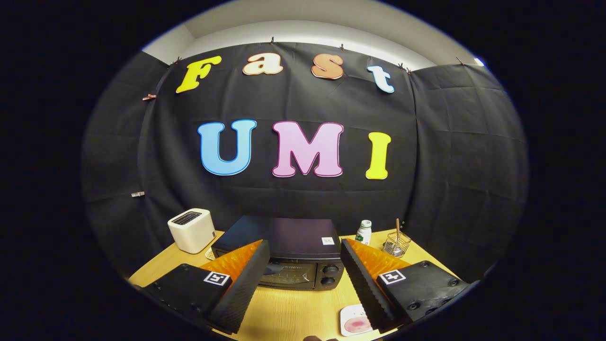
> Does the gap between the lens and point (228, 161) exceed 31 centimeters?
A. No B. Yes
B
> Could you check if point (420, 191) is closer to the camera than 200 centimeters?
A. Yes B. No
A
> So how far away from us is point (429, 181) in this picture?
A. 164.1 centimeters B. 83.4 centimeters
B
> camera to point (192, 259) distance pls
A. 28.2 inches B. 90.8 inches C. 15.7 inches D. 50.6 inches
C
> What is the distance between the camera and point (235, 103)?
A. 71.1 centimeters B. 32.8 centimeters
A
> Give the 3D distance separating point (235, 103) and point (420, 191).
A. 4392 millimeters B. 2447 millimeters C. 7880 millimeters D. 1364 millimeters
D
